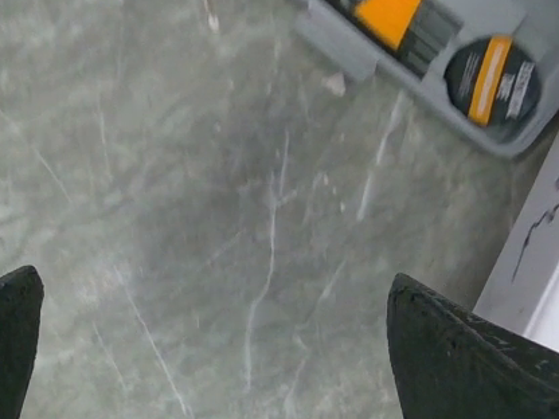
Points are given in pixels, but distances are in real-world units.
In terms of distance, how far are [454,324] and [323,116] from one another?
200 millimetres

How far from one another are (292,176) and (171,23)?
0.321 ft

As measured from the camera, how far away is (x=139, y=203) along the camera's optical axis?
0.288 meters

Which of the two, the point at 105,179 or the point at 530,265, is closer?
the point at 530,265

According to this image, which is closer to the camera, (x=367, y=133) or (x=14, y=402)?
(x=14, y=402)

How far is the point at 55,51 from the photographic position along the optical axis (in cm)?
28.2

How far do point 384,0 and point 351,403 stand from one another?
0.660 feet

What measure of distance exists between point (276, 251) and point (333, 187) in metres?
0.044

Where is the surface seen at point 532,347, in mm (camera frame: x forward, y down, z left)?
(101, 23, -43)

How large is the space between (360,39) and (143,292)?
0.162 meters

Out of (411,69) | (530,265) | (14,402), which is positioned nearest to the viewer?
(14,402)

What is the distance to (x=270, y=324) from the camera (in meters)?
0.296

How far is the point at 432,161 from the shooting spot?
30.2cm

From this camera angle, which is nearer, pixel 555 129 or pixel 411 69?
pixel 411 69

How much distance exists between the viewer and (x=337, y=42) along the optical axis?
273 millimetres

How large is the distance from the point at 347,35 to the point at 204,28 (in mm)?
72

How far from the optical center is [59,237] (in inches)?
11.20

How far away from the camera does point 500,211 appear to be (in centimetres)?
30.6

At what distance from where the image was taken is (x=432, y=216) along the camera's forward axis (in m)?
0.303

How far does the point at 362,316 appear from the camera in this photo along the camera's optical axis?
0.986 ft

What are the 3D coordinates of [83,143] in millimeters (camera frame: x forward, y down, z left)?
(285, -33, 98)

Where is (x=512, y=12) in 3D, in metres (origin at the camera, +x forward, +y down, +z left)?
(0.287, -0.095, -0.112)

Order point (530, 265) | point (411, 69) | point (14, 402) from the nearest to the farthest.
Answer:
point (14, 402) → point (530, 265) → point (411, 69)
